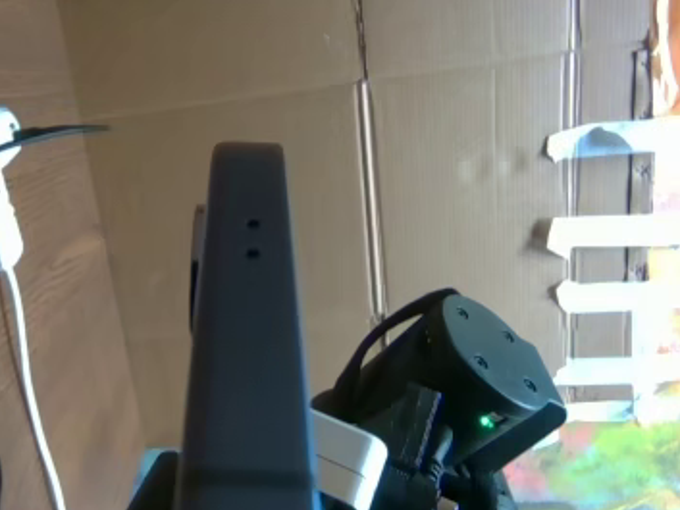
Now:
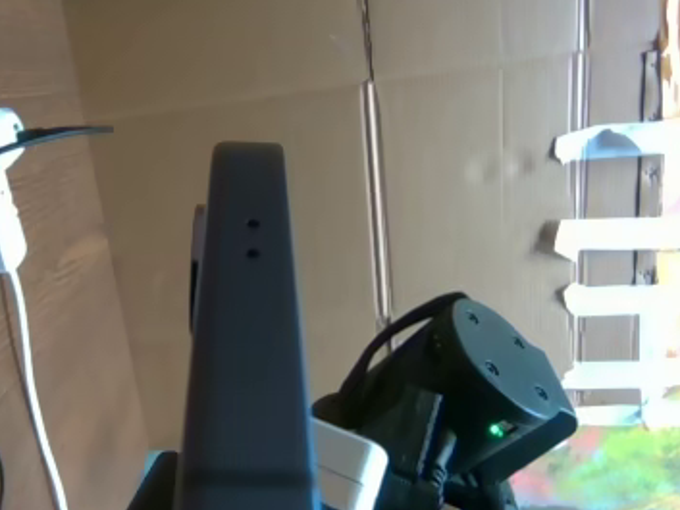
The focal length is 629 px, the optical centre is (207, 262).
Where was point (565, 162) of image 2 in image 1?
[557, 160]
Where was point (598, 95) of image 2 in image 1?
[589, 93]
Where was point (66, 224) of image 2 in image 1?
[62, 223]
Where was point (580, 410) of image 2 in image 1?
[573, 406]
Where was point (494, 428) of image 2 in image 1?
[484, 419]
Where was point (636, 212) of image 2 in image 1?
[628, 210]
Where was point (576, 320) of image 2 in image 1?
[569, 317]
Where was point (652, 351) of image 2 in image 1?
[644, 347]
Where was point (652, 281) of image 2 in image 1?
[643, 278]
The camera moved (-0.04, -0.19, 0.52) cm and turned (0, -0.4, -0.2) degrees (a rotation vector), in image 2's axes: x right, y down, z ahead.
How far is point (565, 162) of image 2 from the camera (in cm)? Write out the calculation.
Same point in image 1: (557, 160)
Lens distortion: small
Without the rotation = (557, 160) rotated by (0, 0.4, 0.2) degrees = (563, 161)
Shift in x = 563 − 565 = -2 px, too small to triangulate
Estimated depth ≈ 93.7 cm
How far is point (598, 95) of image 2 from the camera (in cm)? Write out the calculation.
Same point in image 1: (589, 93)
Lens distortion: small
Without the rotation = (589, 93) rotated by (0, 0.4, 0.2) degrees = (596, 94)
Shift in x = 596 − 598 = -2 px, too small to triangulate
Estimated depth ≈ 90.6 cm
